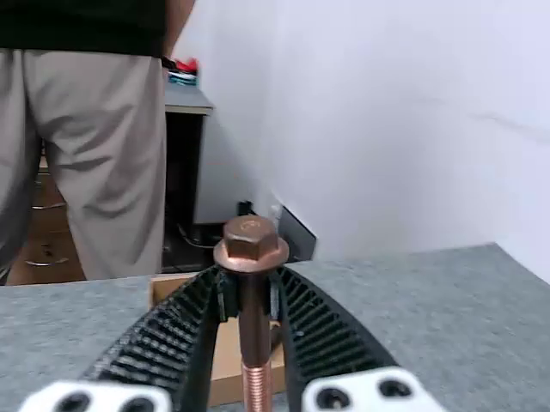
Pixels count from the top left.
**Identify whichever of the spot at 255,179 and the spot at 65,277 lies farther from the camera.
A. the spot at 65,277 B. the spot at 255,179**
B. the spot at 255,179

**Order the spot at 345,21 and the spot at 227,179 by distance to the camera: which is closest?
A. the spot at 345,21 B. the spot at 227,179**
A. the spot at 345,21

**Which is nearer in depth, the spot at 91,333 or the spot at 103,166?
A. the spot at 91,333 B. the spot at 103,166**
A. the spot at 91,333

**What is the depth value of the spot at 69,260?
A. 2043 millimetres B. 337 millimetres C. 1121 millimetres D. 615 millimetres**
C. 1121 millimetres

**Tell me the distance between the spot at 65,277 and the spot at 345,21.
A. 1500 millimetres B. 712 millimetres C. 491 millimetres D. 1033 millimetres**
D. 1033 millimetres

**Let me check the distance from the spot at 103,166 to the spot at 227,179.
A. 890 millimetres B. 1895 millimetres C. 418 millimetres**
A. 890 millimetres

